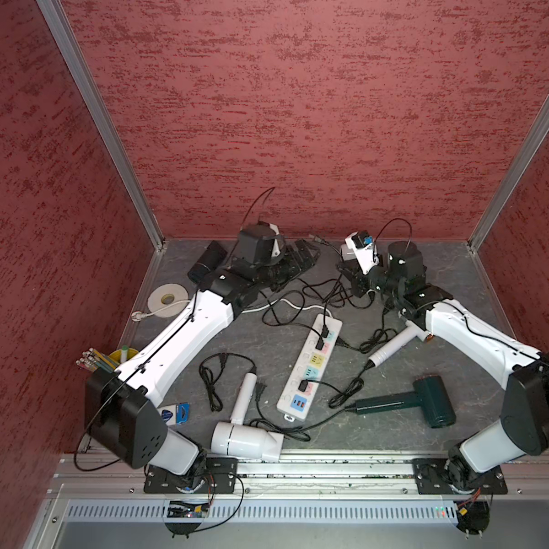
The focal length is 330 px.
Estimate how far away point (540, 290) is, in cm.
93.7
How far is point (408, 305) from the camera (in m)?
0.638
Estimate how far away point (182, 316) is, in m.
0.505
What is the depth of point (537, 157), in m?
0.952
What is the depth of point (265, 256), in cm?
60.4
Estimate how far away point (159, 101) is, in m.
0.876
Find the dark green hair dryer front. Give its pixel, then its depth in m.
(429, 391), 0.835 m
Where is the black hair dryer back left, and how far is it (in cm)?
(201, 271), 107.4 cm
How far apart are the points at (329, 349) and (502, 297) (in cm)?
64.4
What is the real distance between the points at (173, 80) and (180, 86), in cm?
2.0
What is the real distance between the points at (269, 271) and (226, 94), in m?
0.521
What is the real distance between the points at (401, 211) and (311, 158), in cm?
38.2
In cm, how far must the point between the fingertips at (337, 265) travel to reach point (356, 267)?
9.0
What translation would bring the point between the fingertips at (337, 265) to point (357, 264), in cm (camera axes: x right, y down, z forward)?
3.5, 0.1, -9.3
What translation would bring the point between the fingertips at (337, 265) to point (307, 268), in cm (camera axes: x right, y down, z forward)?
-7.7, 1.1, -14.6
